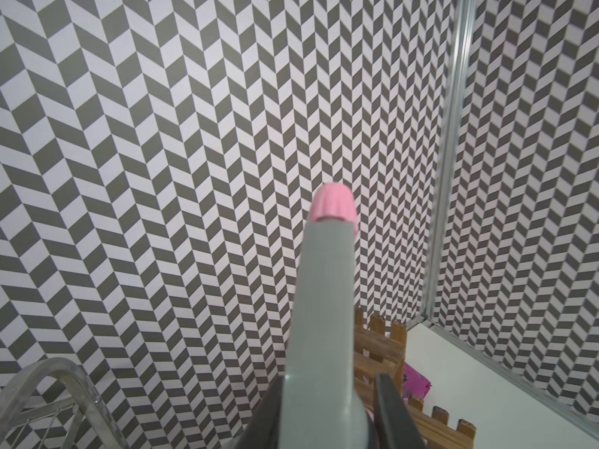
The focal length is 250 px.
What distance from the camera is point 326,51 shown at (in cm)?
41.7

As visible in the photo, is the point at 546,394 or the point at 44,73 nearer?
the point at 44,73

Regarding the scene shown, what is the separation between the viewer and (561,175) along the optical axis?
18.82 inches

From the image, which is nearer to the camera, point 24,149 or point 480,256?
point 24,149

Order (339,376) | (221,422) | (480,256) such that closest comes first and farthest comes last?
(339,376)
(221,422)
(480,256)

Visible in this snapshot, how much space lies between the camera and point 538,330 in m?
0.559

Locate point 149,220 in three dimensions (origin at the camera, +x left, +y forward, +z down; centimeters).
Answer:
(20.6, 35.3, -0.4)

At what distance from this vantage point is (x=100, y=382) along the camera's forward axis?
374mm

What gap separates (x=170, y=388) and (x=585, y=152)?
840 mm

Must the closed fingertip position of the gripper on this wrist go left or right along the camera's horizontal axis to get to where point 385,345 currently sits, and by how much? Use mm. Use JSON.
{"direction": "right", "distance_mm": 127}

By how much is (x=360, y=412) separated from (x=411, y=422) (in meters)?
0.014

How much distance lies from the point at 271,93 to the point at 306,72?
70 millimetres

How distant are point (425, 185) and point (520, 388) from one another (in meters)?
0.520

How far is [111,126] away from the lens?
31.0 cm

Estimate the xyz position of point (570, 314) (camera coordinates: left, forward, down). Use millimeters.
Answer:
(-576, 505, 179)

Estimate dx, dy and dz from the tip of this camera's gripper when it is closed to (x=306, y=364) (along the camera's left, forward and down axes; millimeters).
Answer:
(1, -27, -19)

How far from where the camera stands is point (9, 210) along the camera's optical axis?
0.937 ft

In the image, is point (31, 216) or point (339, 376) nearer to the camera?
point (339, 376)

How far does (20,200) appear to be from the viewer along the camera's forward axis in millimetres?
288

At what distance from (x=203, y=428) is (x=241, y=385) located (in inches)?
3.82

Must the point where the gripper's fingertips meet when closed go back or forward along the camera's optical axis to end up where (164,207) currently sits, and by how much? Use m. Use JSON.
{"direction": "forward", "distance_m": 0.266}

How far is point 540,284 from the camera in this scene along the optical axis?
0.541 metres

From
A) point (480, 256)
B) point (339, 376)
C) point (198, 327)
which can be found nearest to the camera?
point (339, 376)

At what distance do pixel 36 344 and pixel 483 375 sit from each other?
0.884 meters

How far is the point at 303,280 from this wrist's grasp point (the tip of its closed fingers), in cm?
3.9

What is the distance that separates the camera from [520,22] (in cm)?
48.2

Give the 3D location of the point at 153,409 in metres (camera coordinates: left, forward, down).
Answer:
(0.250, 0.425, 0.297)
